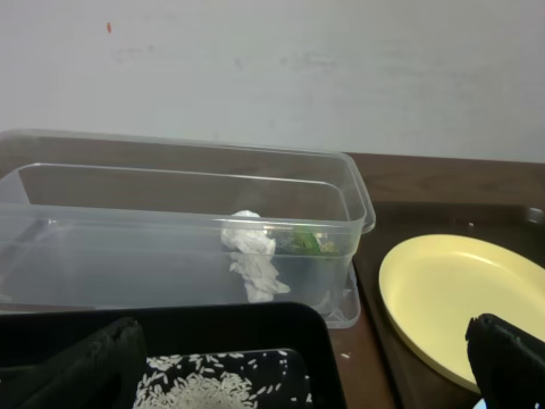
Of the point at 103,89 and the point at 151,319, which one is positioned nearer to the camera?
the point at 151,319

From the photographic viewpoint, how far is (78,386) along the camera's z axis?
0.245 feet

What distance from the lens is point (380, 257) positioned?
14.86 inches

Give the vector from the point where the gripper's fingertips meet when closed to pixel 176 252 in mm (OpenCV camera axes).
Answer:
(-74, 0, 171)

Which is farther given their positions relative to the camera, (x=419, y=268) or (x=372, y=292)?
(x=419, y=268)

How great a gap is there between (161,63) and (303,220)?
15.82 inches

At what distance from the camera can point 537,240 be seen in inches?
16.37

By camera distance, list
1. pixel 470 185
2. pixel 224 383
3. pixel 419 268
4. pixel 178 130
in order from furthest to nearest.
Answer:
1. pixel 178 130
2. pixel 470 185
3. pixel 419 268
4. pixel 224 383

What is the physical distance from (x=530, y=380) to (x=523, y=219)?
0.48 meters

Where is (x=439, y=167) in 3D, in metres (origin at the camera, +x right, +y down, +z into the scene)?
(0.277, -0.061, 0.585)

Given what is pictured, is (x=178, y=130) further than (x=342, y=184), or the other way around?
(x=178, y=130)

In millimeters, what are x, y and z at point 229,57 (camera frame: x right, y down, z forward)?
(-60, -211, 537)

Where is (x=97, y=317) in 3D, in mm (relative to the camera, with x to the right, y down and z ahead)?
(-115, 75, 253)

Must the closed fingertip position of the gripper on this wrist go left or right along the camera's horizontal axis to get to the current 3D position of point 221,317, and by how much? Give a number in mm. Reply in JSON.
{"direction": "left", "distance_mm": 42}

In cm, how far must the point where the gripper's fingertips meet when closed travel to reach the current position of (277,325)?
18.3

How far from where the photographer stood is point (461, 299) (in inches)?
12.94

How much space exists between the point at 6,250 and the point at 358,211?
0.25m

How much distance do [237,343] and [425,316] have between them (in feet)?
0.53

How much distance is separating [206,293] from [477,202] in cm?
40.1

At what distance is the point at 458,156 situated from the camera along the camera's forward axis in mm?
618

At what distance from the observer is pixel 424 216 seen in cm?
44.2

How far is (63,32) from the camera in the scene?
520mm

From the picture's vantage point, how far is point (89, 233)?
255 mm

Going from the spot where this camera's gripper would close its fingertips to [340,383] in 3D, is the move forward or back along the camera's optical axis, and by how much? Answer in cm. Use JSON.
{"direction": "forward", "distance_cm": 12.2}

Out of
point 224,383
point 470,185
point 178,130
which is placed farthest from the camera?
point 178,130

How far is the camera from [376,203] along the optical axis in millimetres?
450

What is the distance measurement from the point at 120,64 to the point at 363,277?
1.470 feet
